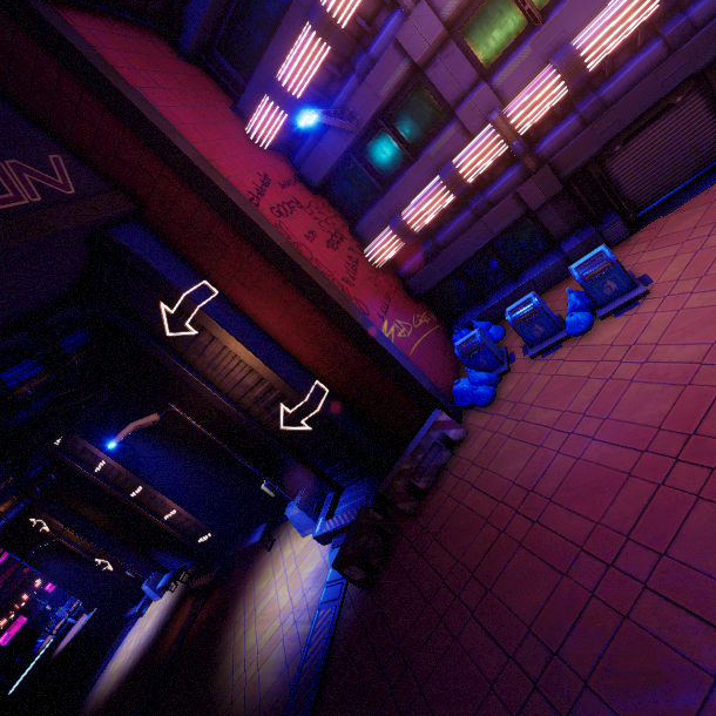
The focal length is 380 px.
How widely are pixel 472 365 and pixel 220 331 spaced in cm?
667

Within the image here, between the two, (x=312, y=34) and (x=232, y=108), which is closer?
(x=312, y=34)

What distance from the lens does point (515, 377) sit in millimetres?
9459

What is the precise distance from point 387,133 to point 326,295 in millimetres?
5466

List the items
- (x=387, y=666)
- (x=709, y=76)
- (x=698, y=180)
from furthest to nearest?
(x=698, y=180) > (x=709, y=76) > (x=387, y=666)

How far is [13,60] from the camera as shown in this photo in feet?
25.7

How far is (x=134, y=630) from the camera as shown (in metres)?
18.1

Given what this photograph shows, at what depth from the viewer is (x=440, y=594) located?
654 centimetres

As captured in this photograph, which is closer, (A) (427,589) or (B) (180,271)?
(A) (427,589)

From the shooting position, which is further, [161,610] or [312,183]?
[161,610]

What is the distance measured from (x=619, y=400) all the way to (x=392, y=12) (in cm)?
1019

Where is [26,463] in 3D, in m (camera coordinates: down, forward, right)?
(2.59, 9.16, -8.15)

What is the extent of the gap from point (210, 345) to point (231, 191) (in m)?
3.81

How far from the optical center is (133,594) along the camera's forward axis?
23509mm

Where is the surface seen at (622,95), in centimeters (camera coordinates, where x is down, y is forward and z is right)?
(-607, 882, 613)

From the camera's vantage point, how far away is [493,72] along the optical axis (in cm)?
938

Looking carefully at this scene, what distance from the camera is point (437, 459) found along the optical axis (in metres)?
8.95

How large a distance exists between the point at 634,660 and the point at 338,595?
5.96m

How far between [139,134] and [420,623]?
10.9 m

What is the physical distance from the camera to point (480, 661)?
526cm

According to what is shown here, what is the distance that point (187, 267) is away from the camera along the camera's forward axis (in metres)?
9.32

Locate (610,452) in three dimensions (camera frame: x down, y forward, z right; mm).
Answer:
(1532, 6063, 4090)

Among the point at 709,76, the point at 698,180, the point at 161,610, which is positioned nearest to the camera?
the point at 709,76
